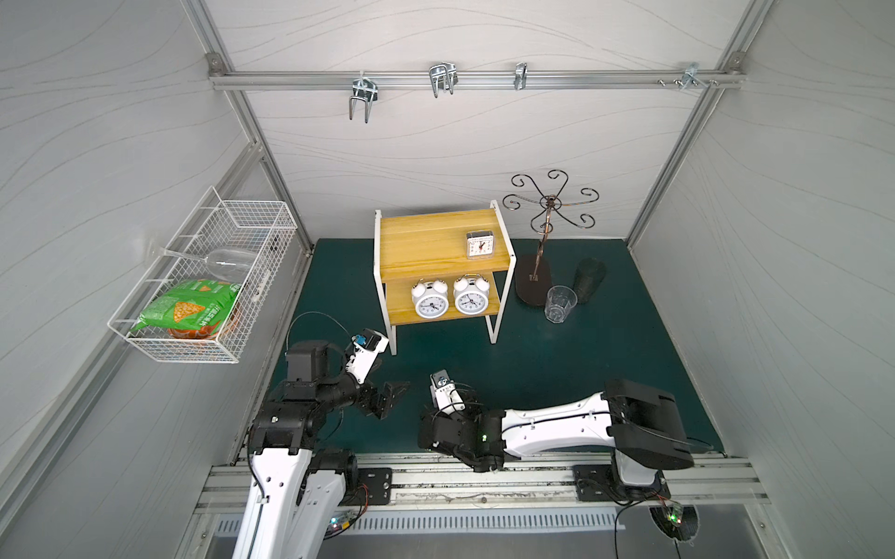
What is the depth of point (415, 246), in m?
0.773
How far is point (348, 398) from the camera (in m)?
0.597
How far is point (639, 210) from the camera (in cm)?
117.1
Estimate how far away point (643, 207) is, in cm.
115.7
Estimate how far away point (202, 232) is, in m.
0.710
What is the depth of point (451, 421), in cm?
67.2
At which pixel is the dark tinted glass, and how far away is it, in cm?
(589, 273), 98.5 cm
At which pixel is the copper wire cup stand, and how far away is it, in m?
(533, 271), 1.092 m
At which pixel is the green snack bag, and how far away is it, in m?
(188, 309), 0.548 m
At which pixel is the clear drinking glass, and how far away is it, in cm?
(559, 299), 103.7 cm
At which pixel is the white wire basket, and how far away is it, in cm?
(202, 294), 58.8 cm
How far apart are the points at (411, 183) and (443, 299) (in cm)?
44.1
